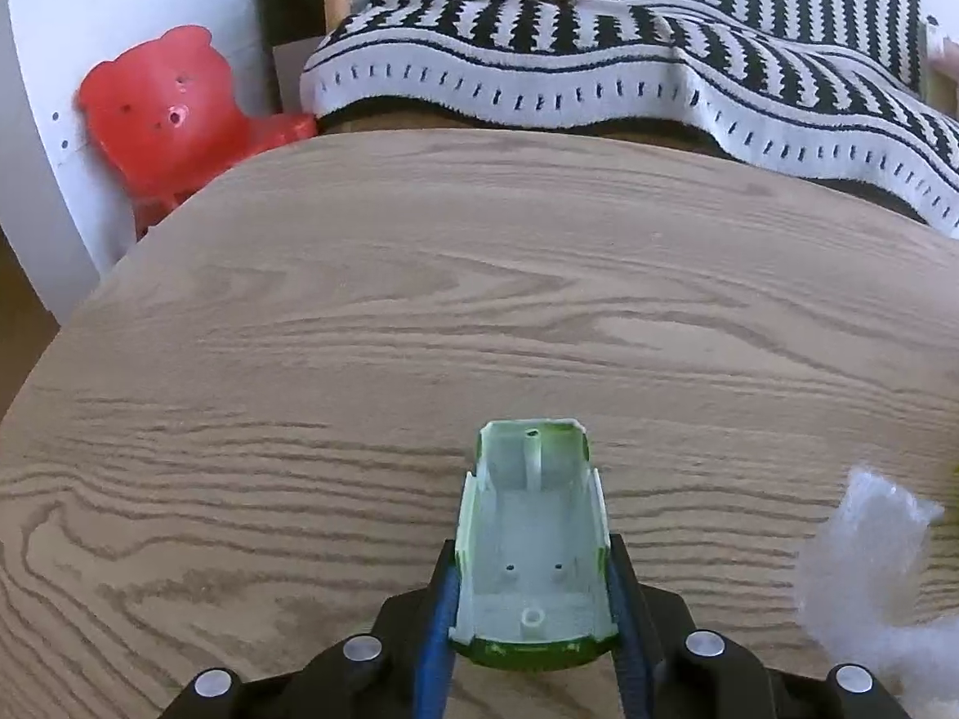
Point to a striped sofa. (689, 62)
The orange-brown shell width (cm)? I'd need a view that shows the orange-brown shell, and this one doesn't.
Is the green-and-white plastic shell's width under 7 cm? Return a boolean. True
